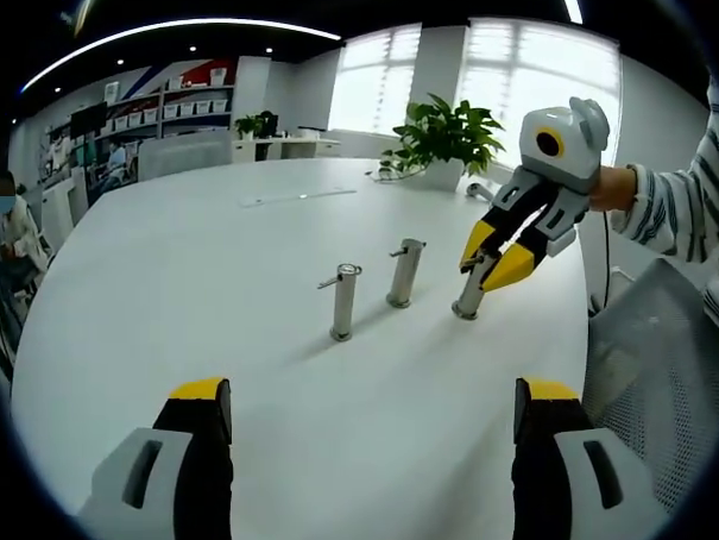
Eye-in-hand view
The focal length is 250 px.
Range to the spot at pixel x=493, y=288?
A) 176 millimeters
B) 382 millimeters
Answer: A
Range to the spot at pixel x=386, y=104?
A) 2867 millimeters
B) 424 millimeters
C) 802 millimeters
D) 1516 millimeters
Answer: A
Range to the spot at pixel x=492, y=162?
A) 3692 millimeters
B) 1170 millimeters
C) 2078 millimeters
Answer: C
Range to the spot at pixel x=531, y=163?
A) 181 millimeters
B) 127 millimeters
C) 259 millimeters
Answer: A
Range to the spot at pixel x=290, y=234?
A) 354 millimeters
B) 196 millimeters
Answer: A
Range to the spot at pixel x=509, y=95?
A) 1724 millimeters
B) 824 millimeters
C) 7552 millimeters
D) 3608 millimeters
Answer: A
